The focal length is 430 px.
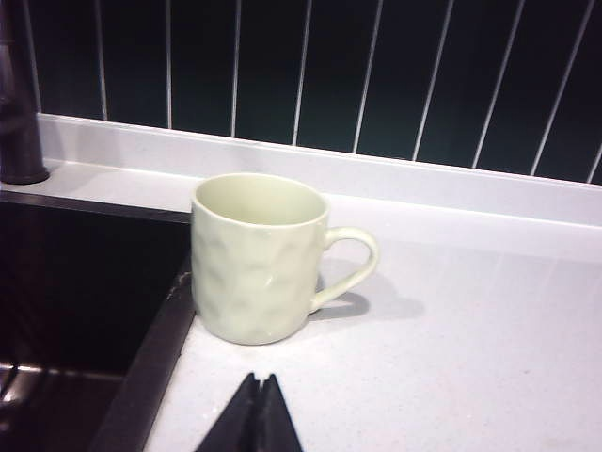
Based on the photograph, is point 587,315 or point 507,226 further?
point 507,226

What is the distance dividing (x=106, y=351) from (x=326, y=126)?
366 millimetres

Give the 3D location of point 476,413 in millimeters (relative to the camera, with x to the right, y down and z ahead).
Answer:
(103, 114, 259)

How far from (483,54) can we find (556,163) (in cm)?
17.6

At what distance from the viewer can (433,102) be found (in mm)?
521

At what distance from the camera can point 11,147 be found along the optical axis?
44.8cm

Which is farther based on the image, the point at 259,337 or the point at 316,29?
the point at 316,29

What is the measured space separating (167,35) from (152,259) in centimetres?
25.4

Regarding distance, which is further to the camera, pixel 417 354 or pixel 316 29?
pixel 316 29

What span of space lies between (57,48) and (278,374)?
1.515 feet

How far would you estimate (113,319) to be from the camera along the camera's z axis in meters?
0.463

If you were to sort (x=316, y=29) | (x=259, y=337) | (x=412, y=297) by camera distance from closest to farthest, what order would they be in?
(x=259, y=337), (x=412, y=297), (x=316, y=29)

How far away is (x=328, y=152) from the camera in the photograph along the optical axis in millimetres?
545

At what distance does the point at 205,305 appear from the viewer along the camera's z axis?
11.28 inches

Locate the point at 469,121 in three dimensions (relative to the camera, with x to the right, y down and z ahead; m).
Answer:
(0.202, -0.127, 0.532)

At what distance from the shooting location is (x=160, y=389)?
0.244 meters

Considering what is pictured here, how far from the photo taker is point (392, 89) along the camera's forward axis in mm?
514

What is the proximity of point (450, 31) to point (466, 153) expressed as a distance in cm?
14.7

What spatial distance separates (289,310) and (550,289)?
27.5 cm

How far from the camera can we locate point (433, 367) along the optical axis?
29.1 centimetres

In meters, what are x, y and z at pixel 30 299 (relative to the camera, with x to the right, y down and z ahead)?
(-0.290, 0.079, 0.451)

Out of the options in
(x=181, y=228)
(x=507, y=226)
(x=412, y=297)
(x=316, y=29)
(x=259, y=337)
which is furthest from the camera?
(x=507, y=226)

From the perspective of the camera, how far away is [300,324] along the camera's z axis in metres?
0.301
